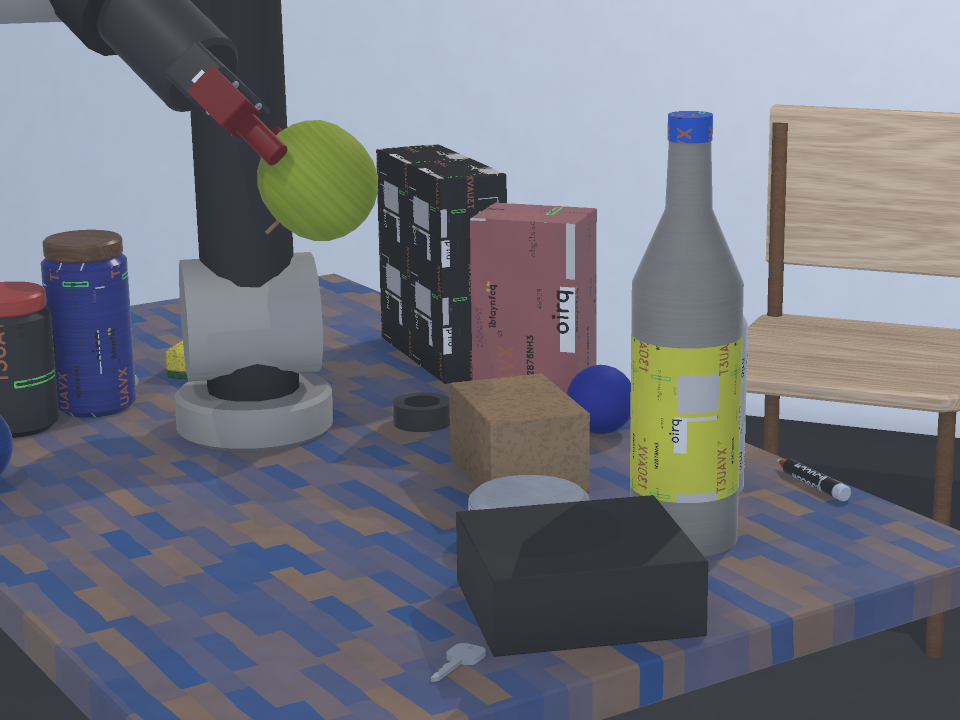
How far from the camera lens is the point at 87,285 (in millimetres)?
1613

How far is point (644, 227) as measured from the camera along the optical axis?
14.656 feet

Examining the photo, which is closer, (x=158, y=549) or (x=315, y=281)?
(x=158, y=549)

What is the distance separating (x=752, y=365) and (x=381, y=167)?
157.4 cm

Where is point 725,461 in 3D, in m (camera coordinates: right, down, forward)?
(0.168, 0.069, 1.321)

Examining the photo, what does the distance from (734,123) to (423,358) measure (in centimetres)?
267.5

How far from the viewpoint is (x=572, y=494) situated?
4.440 ft

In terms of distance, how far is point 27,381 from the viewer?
1.59m

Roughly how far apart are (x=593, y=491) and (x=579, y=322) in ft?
0.68

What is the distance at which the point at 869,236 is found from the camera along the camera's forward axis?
11.423ft

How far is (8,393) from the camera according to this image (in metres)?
1.58

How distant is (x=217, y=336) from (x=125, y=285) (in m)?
0.14

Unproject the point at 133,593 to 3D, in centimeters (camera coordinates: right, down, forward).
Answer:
(-23.1, 15.5, 128.5)

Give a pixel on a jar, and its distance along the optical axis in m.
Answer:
[90,321], 1.621 m

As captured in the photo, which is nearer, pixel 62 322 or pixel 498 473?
pixel 498 473

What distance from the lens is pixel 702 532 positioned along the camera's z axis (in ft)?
4.35

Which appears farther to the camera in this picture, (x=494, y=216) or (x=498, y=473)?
(x=494, y=216)

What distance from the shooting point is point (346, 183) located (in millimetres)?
1107
